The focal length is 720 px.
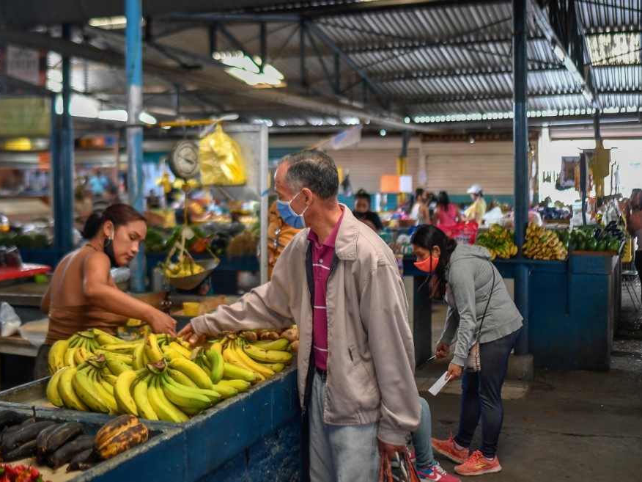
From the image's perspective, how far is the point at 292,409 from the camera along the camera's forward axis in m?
3.32

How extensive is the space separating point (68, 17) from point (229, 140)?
5.46m

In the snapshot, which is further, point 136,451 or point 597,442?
point 597,442

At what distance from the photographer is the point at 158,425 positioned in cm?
256

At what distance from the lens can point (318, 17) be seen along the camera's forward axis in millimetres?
12410

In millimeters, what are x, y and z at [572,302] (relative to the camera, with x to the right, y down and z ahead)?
(2588, 635, 7510)

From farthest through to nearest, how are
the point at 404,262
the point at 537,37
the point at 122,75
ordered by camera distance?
the point at 122,75
the point at 537,37
the point at 404,262

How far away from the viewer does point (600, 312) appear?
292 inches

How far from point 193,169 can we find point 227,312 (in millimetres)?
2135

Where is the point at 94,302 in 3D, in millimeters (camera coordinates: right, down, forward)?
(-1185, 323, 3740)

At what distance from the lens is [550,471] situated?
4955 mm

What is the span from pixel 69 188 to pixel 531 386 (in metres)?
6.68

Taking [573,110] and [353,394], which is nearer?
[353,394]

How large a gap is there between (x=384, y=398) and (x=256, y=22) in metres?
10.0

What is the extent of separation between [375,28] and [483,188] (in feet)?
35.1

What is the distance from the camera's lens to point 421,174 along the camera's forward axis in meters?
21.6

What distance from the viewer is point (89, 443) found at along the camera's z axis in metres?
2.44

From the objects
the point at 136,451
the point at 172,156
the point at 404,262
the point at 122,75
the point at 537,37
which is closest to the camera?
the point at 136,451

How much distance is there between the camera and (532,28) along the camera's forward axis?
12.6m

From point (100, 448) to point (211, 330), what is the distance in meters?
1.11

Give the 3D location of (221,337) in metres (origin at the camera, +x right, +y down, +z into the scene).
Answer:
(-0.49, 0.47, 3.51)

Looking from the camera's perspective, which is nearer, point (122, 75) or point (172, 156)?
point (172, 156)

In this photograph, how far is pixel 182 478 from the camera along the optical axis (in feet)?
8.15
